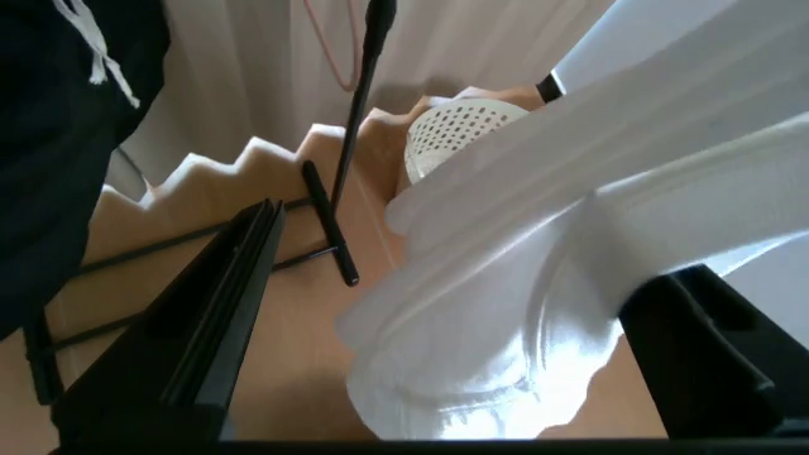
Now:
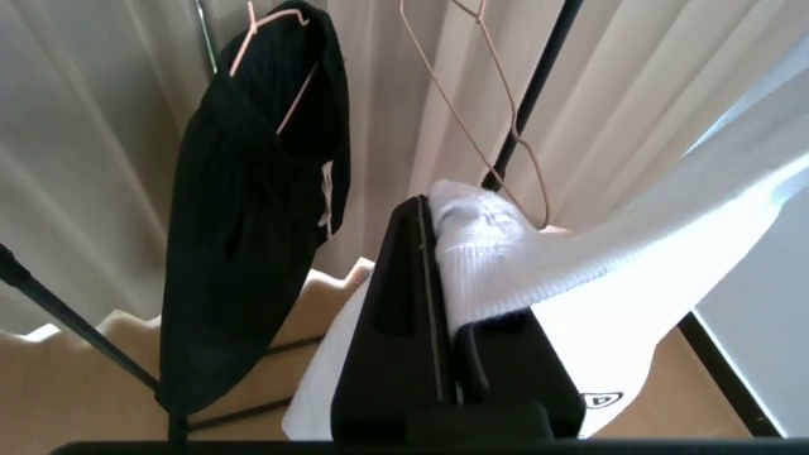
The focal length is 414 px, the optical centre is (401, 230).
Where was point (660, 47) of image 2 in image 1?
out of view
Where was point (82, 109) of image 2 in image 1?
out of view
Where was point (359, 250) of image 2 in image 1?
[244, 124]
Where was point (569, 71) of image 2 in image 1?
out of view
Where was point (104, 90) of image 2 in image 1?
out of view
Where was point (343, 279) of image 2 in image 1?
[229, 161]
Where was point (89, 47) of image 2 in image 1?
out of view
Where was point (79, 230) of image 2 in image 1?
out of view
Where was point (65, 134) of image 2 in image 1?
out of view
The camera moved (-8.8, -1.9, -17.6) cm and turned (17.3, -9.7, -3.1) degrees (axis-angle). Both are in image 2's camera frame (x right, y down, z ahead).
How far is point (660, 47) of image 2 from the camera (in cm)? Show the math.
Match in image 1: out of view, so can't triangulate
Estimated depth ≈ 96.7 cm
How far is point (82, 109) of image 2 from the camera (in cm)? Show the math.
Match in image 1: out of view, so can't triangulate
Estimated depth ≈ 72.7 cm
